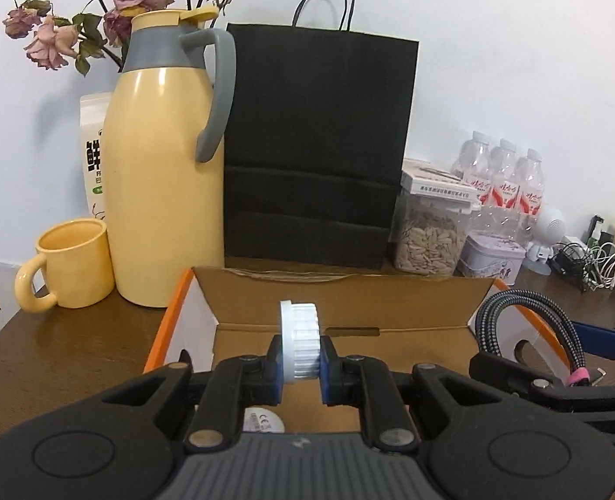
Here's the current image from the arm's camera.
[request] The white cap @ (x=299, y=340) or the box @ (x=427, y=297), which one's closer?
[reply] The white cap.
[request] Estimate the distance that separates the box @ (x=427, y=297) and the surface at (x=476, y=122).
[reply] 0.368 m.
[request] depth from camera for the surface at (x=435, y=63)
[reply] 0.453 m.
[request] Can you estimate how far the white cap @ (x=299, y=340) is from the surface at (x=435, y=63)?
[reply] 0.527 m.
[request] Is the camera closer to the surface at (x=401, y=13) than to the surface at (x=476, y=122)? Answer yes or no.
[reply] Yes.
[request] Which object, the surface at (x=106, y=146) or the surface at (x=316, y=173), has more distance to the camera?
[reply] The surface at (x=316, y=173).
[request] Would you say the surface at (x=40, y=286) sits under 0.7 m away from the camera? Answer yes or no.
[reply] Yes.
